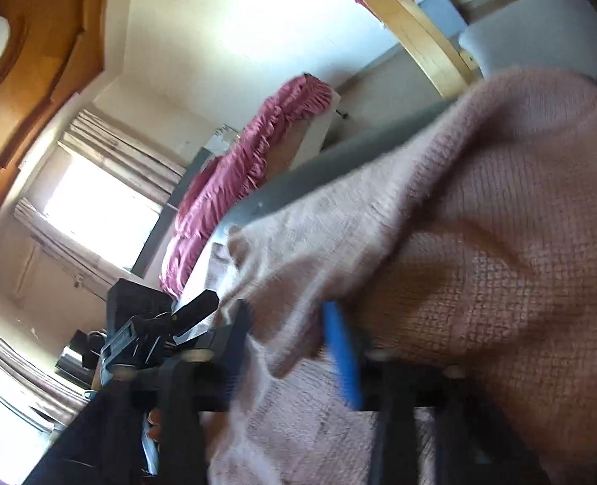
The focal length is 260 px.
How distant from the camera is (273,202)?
1.276ft

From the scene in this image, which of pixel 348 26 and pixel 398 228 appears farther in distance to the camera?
pixel 348 26

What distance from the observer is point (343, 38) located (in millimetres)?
1691

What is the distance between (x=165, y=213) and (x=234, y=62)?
1.910 m

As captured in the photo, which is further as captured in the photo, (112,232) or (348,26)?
(112,232)

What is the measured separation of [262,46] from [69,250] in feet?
10.221

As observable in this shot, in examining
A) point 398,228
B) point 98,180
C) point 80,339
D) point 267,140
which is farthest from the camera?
point 98,180

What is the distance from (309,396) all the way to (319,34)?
2.497 m

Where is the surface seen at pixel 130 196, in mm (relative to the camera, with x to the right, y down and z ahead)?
(-2014, -557, 2604)

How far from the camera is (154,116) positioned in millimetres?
2827

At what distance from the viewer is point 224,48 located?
2071 mm

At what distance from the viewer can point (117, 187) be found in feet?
8.258

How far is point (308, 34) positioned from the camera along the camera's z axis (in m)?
1.744

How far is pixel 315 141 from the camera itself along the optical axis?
1.497 meters

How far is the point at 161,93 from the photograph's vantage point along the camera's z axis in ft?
9.423

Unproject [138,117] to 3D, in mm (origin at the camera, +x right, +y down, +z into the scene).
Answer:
(-2153, -1696, 2698)

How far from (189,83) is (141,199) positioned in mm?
1619

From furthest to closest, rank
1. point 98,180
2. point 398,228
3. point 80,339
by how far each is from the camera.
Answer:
1. point 98,180
2. point 80,339
3. point 398,228

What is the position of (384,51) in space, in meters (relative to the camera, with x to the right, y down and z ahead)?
(0.755, -1.622, 1.669)

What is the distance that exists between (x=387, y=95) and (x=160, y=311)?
171.2 centimetres

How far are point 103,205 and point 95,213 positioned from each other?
13.4 cm

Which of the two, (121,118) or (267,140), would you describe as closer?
(267,140)

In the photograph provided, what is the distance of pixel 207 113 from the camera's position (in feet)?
10.180
